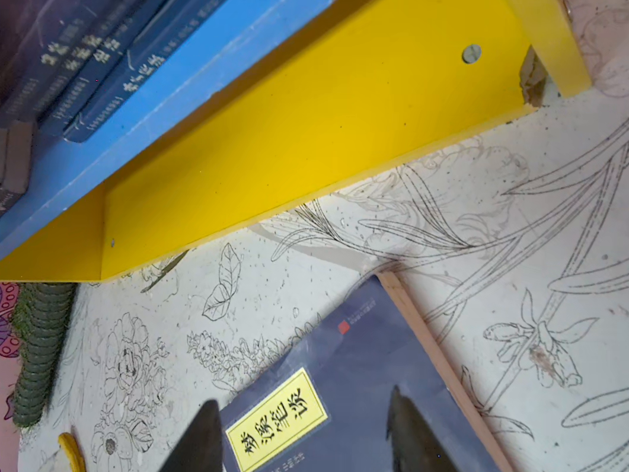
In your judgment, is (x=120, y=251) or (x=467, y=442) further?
(x=120, y=251)

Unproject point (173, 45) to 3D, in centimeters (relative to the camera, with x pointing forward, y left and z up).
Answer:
(13.8, 5.1, 6.5)

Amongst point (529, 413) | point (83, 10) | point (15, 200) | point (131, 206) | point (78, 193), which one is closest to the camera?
point (83, 10)

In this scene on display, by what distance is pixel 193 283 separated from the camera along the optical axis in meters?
0.372

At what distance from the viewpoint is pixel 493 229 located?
0.204 meters

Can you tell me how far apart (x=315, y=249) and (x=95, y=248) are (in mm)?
334

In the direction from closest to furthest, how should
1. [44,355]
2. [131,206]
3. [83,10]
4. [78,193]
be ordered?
[83,10]
[78,193]
[131,206]
[44,355]

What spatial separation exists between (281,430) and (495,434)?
13.1cm

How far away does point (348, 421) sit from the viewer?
23.9cm

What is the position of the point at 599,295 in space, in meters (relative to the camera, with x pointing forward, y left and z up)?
(0.175, -0.120, -0.023)

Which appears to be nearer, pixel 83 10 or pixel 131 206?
pixel 83 10

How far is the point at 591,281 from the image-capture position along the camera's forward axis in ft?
0.581

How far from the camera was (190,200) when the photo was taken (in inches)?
14.44

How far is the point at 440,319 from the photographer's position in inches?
8.66

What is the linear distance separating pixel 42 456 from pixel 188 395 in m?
0.374

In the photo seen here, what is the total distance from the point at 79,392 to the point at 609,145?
1.913 feet

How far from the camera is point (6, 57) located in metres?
0.145

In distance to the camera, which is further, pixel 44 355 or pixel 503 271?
pixel 44 355

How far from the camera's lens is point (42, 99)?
16.1 cm

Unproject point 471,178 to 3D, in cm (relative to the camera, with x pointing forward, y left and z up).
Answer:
(21.2, -8.2, 2.9)

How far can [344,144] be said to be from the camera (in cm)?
25.3

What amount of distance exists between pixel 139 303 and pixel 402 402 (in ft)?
1.320
